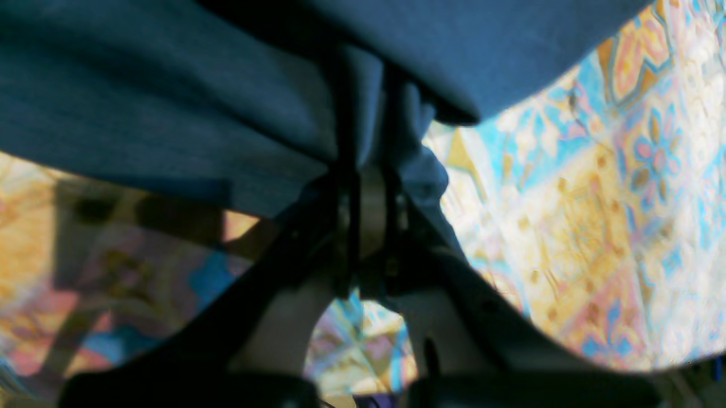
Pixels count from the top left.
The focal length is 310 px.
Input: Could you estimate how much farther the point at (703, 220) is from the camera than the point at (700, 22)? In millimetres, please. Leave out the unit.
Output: 37
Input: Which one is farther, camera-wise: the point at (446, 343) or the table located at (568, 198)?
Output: table located at (568, 198)
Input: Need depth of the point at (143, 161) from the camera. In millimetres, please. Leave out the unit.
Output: 81
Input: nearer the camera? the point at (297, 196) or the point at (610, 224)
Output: point at (297, 196)
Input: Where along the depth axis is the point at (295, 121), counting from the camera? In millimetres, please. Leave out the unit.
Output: 94
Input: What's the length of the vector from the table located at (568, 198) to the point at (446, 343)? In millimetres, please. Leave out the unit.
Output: 125
